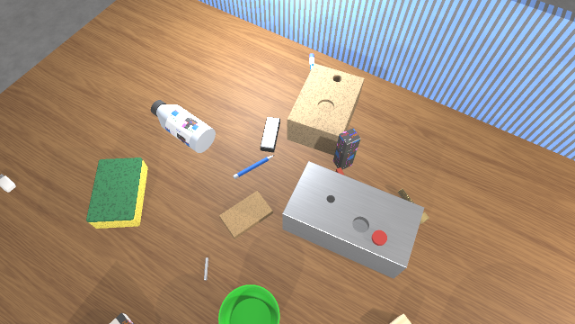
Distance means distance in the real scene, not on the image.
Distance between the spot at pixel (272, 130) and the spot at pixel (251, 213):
16.9 cm
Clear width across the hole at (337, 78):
1.8 cm
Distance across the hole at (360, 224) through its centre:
2.5 cm
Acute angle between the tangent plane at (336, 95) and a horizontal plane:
0 degrees
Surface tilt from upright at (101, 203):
90 degrees
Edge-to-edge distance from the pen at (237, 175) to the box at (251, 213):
4.3 cm
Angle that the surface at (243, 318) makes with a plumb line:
90 degrees
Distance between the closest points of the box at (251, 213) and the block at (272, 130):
8.5 cm
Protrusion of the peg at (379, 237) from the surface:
0.6 cm
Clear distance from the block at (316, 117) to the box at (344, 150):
0.5 cm
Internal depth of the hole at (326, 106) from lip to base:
0.6 cm
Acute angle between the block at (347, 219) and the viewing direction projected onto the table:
66 degrees
